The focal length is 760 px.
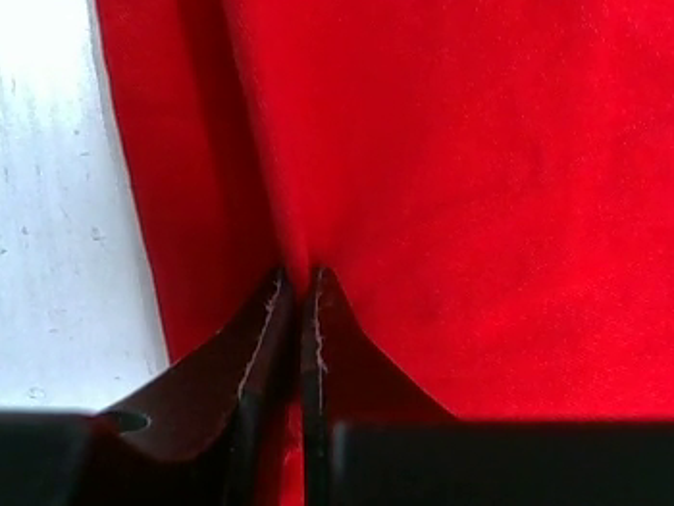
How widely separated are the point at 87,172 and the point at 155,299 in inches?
1.14

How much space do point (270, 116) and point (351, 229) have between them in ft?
0.092

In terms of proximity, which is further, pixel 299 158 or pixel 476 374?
pixel 476 374

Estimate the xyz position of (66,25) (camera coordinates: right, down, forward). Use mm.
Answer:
(-43, -36, 117)

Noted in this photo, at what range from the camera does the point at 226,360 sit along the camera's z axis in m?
0.096

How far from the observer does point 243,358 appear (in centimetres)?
9.7

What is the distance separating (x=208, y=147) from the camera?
0.131 m

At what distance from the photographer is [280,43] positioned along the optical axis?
0.408 ft

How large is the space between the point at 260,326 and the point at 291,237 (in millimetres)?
32

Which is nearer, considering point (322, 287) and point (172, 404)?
point (172, 404)

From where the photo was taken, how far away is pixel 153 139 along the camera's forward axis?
129mm

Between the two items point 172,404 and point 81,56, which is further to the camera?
point 81,56

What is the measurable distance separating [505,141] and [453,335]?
0.043 metres

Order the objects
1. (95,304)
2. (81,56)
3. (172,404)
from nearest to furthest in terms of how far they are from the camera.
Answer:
(172,404)
(81,56)
(95,304)

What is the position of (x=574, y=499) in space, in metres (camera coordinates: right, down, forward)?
(0.010, 0.010, 0.032)

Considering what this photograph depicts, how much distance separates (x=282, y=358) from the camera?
0.098 metres

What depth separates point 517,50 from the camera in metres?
0.133

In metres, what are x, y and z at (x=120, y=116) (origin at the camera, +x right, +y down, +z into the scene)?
(-0.037, -0.023, 0.126)

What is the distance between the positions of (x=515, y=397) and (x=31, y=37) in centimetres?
12.3

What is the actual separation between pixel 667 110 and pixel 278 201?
7.8 centimetres

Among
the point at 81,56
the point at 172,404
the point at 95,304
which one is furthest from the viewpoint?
the point at 95,304

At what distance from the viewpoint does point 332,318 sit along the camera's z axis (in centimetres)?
11.4

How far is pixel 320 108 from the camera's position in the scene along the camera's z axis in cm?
13.2
